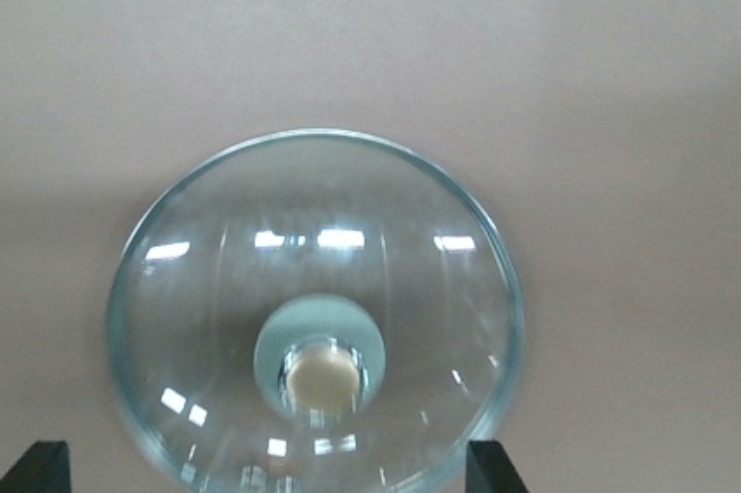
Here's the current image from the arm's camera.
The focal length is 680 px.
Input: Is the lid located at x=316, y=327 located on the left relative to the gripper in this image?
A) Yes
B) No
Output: B
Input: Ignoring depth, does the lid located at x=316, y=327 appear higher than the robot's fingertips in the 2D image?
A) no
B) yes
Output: B
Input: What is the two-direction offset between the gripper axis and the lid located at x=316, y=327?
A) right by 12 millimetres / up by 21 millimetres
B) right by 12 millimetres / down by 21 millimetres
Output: B
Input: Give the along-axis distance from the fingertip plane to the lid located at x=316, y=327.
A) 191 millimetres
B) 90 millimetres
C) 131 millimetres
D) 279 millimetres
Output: A
